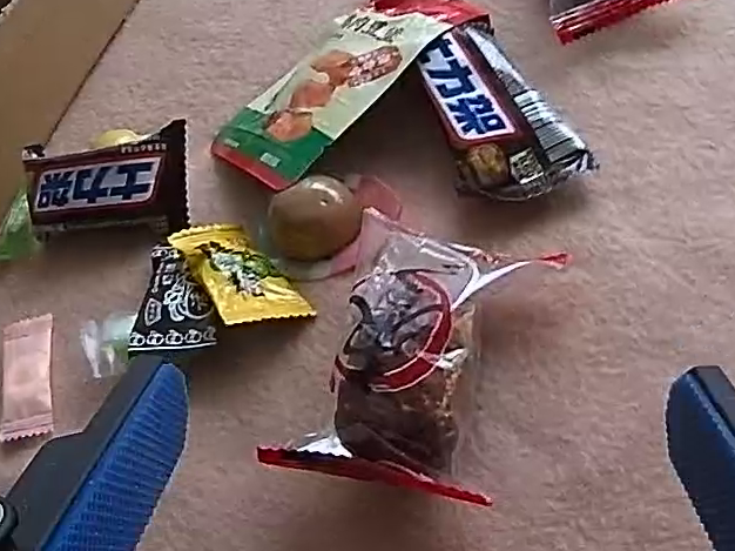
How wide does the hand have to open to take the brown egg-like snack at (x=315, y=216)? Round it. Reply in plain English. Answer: Width-wise, the brown egg-like snack at (x=315, y=216) comes in at 1 inch.
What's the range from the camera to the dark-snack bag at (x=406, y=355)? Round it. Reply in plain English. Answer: The depth of the dark-snack bag at (x=406, y=355) is 6 inches.
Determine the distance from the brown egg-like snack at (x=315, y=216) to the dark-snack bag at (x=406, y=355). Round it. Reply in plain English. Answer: Measured point to point, the brown egg-like snack at (x=315, y=216) and the dark-snack bag at (x=406, y=355) are 3 inches apart.
